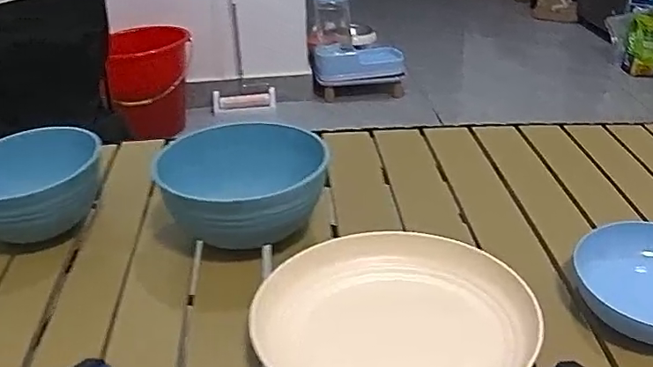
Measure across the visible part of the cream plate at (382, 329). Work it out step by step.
Actual size ≈ 19.4 cm
Edges: (249, 330), (542, 330)
Size in the image = 542 − 249 = 293 px
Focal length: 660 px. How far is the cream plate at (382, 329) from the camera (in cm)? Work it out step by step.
Depth = focal length × actual size / size in the image = 660 × 19.4 / 293 = 43.7 cm
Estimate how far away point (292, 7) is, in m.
1.992
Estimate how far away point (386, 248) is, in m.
0.506
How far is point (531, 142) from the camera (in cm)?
71.6
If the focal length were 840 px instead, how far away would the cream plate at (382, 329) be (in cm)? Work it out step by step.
Depth = focal length × actual size / size in the image = 840 × 19.4 / 293 = 55.6 cm
